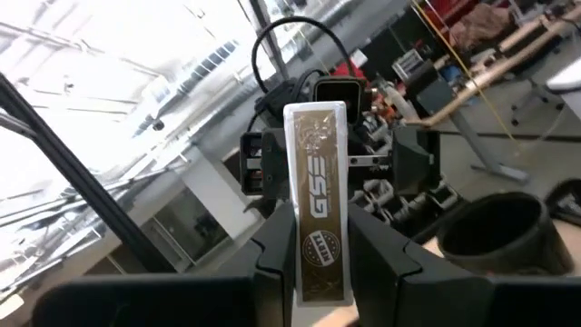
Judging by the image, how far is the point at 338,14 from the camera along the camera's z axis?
421.1cm

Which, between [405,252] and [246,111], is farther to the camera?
[246,111]

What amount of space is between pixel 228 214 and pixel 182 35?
2655 millimetres

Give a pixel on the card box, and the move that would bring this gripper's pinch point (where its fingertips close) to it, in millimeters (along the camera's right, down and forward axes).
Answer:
[317,200], offset (-2, -8, -15)

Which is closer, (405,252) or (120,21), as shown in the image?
(405,252)

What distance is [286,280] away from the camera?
0.064m

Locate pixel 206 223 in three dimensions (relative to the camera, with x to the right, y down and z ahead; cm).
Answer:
(-135.5, 92.4, 466.4)

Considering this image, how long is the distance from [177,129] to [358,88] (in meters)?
4.543

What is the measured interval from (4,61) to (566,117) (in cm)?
437.6

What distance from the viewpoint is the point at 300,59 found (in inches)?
175.01

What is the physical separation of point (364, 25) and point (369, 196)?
3.043 meters

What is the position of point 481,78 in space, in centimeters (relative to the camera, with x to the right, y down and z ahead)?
(132.2, -60.7, 202.7)

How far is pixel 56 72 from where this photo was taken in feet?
8.394

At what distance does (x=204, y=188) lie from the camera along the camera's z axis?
467.6cm

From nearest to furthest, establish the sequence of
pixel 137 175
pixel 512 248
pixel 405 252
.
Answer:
pixel 405 252
pixel 512 248
pixel 137 175

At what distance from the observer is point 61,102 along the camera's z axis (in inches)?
112.72

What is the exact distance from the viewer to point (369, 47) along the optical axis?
4.234 m

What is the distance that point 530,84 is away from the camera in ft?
10.012
